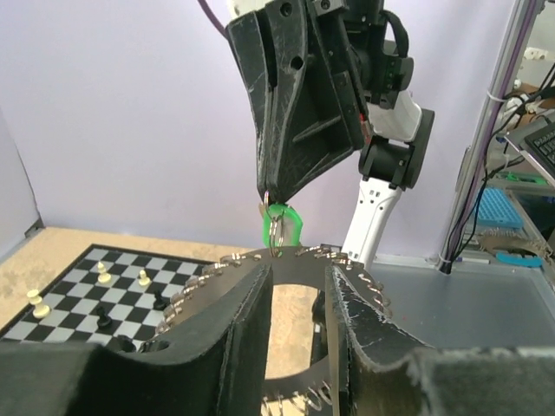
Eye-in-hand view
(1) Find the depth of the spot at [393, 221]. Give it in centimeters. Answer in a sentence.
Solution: Its depth is about 85.5 cm.
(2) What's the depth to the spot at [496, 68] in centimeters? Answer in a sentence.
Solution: Its depth is about 63.0 cm.
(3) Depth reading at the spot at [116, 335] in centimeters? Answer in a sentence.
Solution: The depth is 69.2 cm.
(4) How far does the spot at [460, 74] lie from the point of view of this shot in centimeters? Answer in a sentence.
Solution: It's about 66.1 cm away.
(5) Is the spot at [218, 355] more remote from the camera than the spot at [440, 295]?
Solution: no
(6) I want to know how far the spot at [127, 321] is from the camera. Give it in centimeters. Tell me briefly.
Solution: Close to 72.0 cm.
